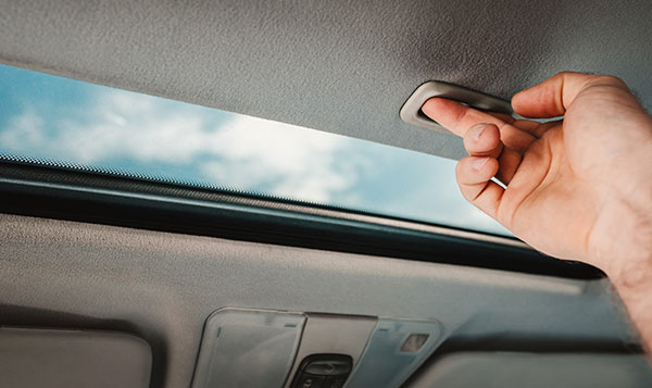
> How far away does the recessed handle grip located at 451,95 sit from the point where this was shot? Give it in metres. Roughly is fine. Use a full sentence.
The z-distance from the camera to the recessed handle grip located at 451,95 is 0.41 m.
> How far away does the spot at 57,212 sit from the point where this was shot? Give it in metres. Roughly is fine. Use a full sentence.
The z-distance from the camera to the spot at 57,212 is 0.44 m.
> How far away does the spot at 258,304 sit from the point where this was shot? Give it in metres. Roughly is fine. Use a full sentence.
The z-distance from the camera to the spot at 258,304 is 0.52 m.
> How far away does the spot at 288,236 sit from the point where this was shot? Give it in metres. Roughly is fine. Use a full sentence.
The z-distance from the camera to the spot at 288,236 is 0.51 m.
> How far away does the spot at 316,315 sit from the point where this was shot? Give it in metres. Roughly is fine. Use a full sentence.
The z-distance from the camera to the spot at 316,315 is 0.54 m.
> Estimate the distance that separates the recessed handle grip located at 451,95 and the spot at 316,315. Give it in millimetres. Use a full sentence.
As the crow flies, the recessed handle grip located at 451,95 to the spot at 316,315 is 260 mm.
